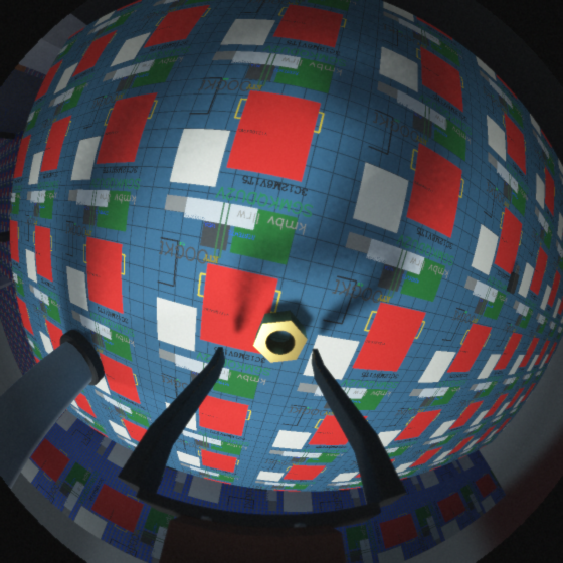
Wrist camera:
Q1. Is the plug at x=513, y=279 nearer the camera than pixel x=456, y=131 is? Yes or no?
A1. no

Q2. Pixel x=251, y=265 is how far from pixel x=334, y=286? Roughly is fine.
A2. 7 cm

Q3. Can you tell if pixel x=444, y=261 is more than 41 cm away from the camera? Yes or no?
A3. no

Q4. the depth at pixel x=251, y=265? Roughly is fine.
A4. 17 cm

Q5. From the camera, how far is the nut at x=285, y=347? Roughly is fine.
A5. 18 cm

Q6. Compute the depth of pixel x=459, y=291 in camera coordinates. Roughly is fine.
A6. 18 cm

